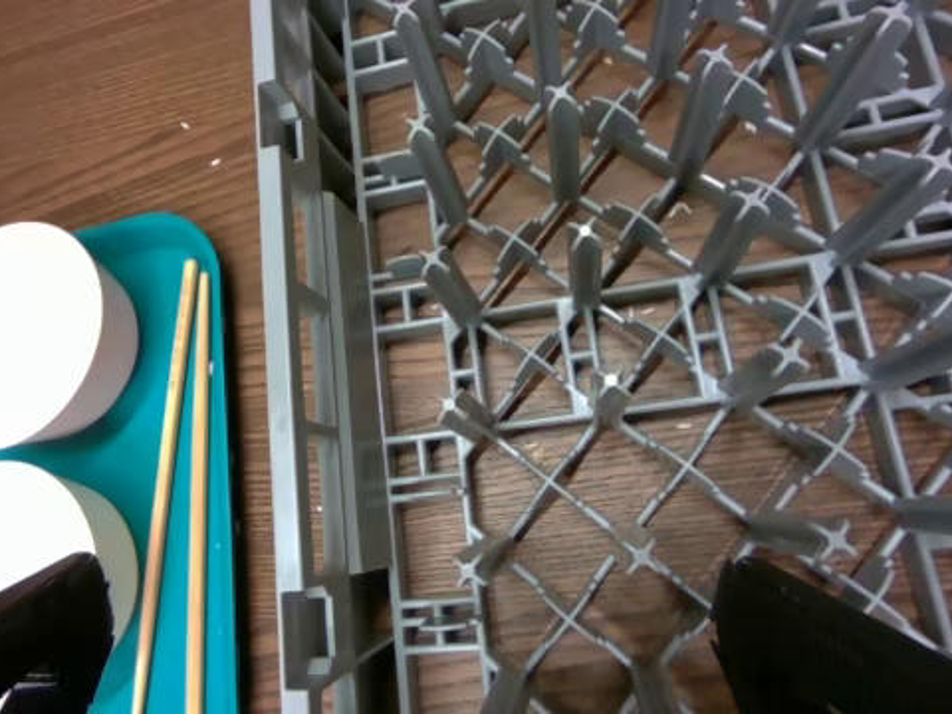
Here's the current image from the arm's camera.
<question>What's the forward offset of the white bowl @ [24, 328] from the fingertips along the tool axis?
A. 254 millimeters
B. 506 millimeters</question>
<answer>A</answer>
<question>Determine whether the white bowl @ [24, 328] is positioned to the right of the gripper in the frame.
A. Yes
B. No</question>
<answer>B</answer>
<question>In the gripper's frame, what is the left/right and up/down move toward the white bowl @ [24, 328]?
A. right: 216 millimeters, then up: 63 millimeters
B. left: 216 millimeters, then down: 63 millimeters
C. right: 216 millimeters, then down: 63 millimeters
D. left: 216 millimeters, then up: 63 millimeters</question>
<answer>B</answer>
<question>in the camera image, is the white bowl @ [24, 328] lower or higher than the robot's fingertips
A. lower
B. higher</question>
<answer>B</answer>
